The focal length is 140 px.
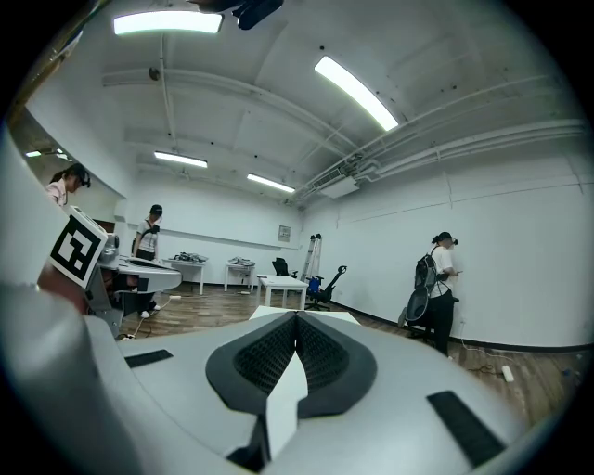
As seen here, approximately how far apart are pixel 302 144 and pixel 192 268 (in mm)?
4122

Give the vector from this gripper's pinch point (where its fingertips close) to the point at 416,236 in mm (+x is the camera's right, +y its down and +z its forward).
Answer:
(2062, -118, 1870)

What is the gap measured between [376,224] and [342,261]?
3.964 feet

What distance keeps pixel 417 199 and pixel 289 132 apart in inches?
107.15

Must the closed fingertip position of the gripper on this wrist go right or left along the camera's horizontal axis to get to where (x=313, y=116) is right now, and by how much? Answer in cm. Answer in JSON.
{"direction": "right", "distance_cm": 27.9}

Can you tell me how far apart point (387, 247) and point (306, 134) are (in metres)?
2.62

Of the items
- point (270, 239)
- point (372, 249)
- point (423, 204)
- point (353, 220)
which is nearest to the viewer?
point (423, 204)

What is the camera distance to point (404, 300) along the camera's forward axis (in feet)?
6.40

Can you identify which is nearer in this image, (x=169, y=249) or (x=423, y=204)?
(x=423, y=204)

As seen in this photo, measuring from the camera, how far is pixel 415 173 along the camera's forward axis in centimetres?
205.1

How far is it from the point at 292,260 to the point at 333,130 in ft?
13.14

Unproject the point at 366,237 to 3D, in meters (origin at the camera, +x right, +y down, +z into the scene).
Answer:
(1.518, -0.041, 2.881)

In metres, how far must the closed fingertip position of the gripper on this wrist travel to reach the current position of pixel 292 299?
3.81

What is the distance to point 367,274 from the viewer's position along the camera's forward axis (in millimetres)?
2699

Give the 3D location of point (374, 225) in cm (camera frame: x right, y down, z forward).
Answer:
(165.0, -29.7, 274.3)

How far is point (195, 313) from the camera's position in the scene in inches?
73.36

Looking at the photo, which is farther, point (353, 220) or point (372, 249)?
point (353, 220)

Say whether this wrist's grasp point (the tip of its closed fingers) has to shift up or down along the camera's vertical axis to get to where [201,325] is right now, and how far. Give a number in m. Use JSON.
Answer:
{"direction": "down", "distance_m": 1.180}

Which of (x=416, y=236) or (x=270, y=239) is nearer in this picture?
(x=416, y=236)

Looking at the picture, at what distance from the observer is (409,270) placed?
1.98 metres

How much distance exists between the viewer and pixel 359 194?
3206mm

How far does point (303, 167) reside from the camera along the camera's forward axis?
3.33 meters

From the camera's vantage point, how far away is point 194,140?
7.609 ft

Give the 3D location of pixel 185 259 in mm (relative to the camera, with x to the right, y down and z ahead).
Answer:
(-2614, 455, 2739)

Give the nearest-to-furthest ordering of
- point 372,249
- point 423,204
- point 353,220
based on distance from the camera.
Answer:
1. point 423,204
2. point 372,249
3. point 353,220

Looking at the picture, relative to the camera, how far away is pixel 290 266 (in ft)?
15.98

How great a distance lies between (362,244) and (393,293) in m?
1.22
